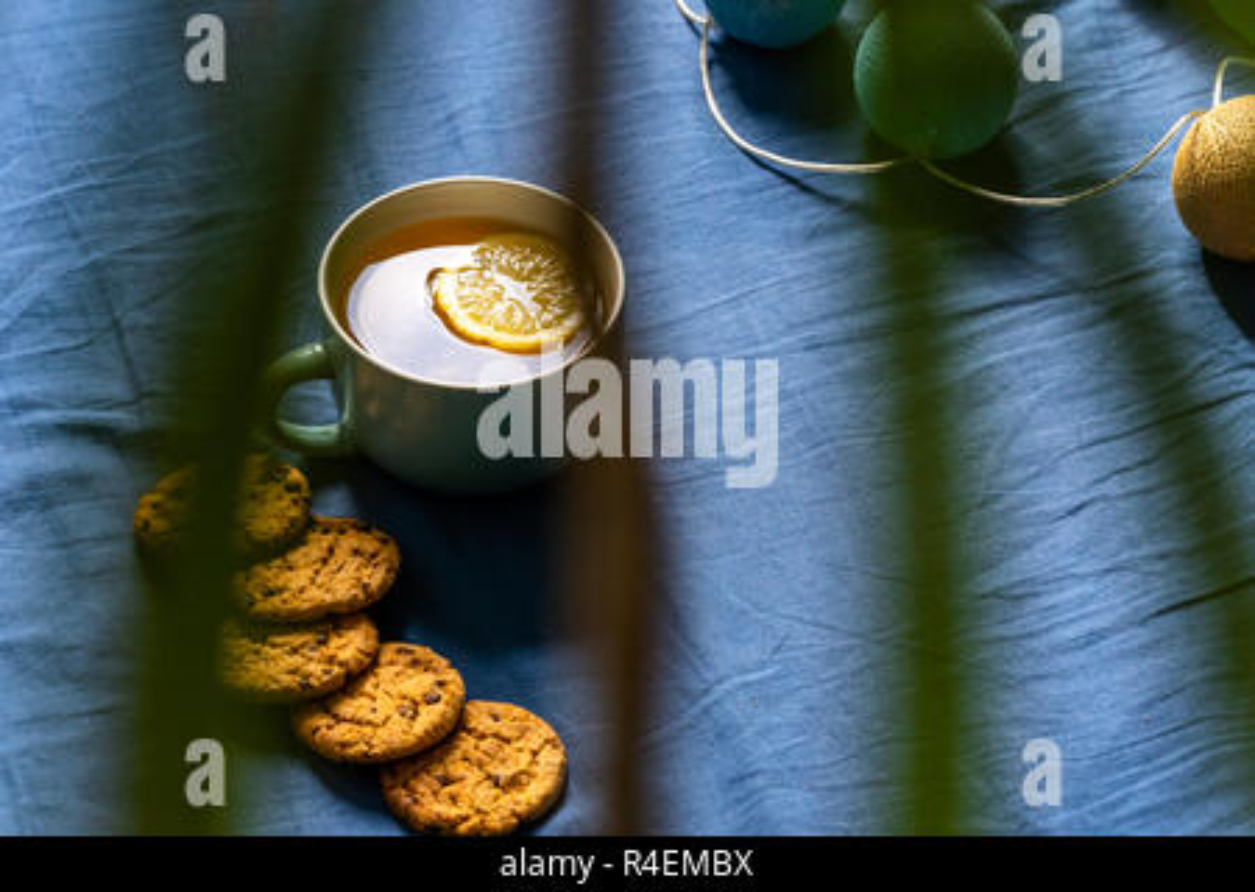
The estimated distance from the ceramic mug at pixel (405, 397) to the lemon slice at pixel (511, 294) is 59 mm.
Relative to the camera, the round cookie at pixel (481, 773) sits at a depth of 687 mm.
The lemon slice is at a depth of 752 mm.
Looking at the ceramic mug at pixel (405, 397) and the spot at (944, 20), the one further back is the spot at (944, 20).
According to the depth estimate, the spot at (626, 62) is 899 mm from the camera.
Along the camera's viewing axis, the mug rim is 767 mm out.
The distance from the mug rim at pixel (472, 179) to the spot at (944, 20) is 188 mm.
